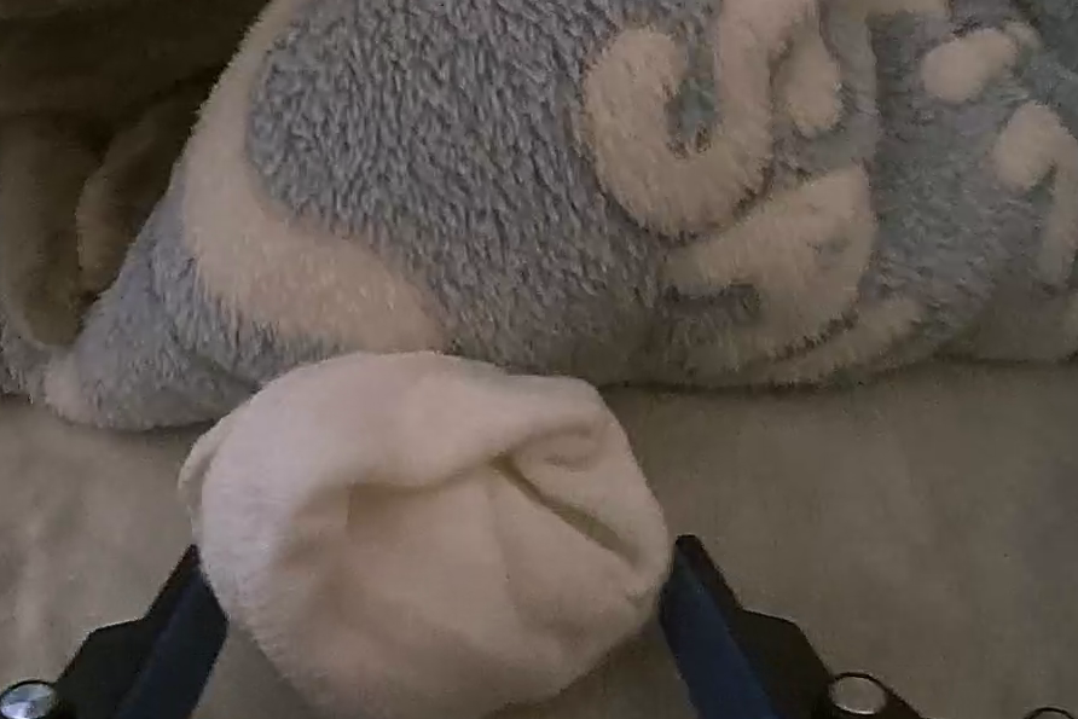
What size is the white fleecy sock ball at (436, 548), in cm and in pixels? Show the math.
Real size ≈ 5.4 cm
Edge pixels: (346, 357), (511, 704)
Apparent size = sqrt((511 - 346)^2 + (704 - 357)^2) = 384 px
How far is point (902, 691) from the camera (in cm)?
10.1
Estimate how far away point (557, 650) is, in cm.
9.4
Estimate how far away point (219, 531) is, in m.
0.090
